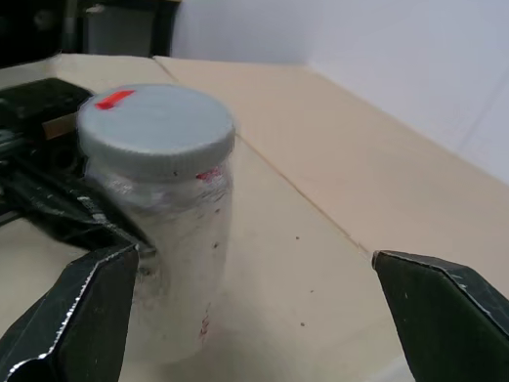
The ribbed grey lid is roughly 51mm across.
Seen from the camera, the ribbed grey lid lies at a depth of 118mm.
